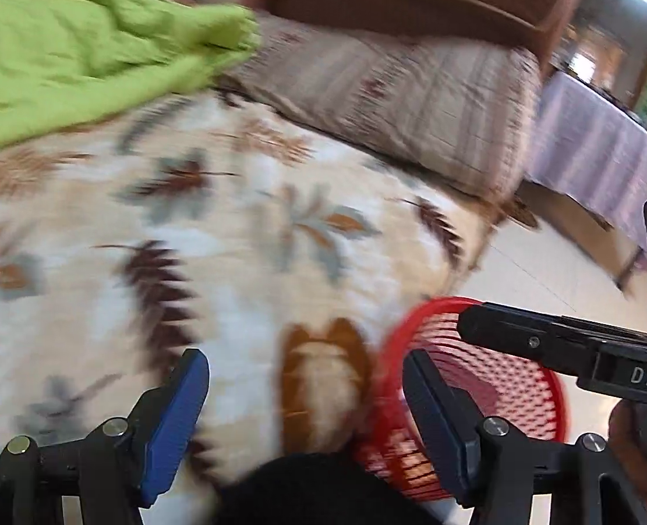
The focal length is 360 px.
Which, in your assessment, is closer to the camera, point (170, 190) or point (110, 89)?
point (170, 190)

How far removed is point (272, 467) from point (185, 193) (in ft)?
0.992

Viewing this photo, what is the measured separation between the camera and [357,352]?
296 mm

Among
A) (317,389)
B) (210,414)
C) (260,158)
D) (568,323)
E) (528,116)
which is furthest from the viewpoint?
(528,116)

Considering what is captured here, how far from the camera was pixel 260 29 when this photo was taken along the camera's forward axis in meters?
0.688

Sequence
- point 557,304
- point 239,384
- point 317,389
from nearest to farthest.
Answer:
point 239,384
point 317,389
point 557,304

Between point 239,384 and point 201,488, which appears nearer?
point 201,488

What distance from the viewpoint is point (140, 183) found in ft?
1.227

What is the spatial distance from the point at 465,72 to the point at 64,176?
0.628m

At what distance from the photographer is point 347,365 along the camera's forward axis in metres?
0.285

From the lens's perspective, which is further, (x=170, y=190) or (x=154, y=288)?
(x=170, y=190)

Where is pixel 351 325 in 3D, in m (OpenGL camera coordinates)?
(0.025, -0.055, -0.310)

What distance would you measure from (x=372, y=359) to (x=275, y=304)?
9.5 cm

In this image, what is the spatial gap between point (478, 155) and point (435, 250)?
0.185m

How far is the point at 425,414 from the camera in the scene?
0.084m

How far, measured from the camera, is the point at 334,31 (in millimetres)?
711

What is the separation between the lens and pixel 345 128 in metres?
0.567

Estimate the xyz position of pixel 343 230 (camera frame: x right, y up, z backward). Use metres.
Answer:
(0.023, 0.036, -0.396)

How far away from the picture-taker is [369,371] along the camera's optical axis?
0.959 feet

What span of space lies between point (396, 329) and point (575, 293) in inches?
55.73

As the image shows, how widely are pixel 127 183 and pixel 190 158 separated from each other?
0.101 metres

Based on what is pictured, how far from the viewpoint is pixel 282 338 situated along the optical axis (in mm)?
273

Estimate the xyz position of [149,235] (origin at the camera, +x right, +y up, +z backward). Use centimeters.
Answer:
(-16.6, 2.6, -31.6)
